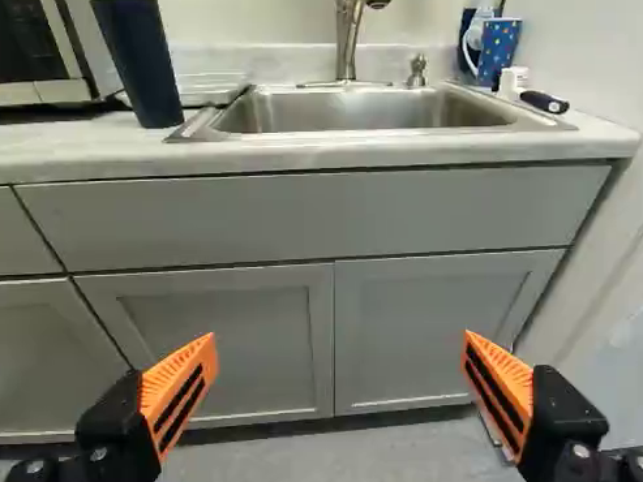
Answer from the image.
Camera-to-steel sink at pixel (352, 108) range? Measure in mm. Number only. -> 872
Which of the two, the counter at pixel (25, 150) or the faucet at pixel (355, 18), is further from the camera? -> faucet
How far does the tall dark cup at pixel (141, 61) lie from the point of view of this shot? Measure in mm. Number only. -> 501
Check which of the surface at (608, 8) and the patterned blue cup at pixel (497, 47) is farther from the camera. -> patterned blue cup at pixel (497, 47)
